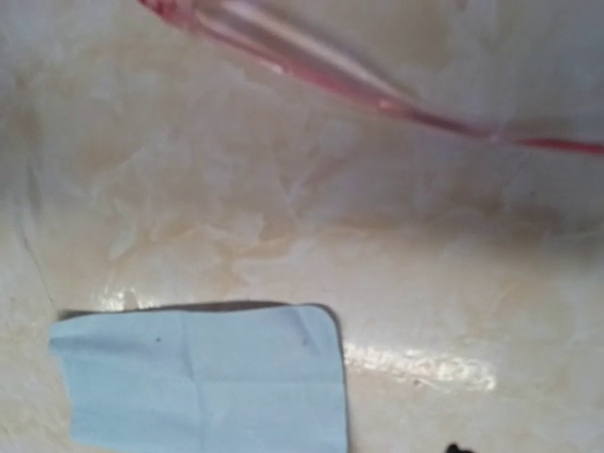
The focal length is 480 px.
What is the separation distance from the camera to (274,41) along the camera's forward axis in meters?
0.159

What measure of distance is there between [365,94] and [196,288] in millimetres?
97

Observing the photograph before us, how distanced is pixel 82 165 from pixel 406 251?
133 mm

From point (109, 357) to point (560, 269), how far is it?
0.187m

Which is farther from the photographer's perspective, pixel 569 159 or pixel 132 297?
pixel 132 297

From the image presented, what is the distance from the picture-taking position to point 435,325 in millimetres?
164

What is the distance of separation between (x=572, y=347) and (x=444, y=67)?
10.6cm

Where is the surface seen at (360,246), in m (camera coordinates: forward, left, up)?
(0.166, -0.022, -0.007)

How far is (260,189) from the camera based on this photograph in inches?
6.72

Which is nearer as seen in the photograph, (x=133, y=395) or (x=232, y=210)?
(x=232, y=210)

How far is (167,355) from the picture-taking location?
0.641 feet

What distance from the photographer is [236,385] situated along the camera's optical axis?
0.189m

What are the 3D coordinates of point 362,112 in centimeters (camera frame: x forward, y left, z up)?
(15.6, -2.2, 3.8)

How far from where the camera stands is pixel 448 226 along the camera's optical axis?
156 mm

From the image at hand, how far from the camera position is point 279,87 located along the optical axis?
0.162 meters

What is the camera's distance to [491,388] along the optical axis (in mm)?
163

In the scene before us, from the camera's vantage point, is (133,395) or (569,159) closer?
(569,159)

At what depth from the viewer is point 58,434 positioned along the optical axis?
0.740 feet

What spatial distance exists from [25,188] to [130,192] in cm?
5.9

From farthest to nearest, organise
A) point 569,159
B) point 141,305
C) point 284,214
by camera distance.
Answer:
point 141,305
point 284,214
point 569,159

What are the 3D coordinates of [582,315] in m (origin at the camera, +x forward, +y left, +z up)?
(0.150, -0.098, -0.031)

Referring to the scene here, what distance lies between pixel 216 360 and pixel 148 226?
61 millimetres

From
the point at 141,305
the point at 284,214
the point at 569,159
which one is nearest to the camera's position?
the point at 569,159
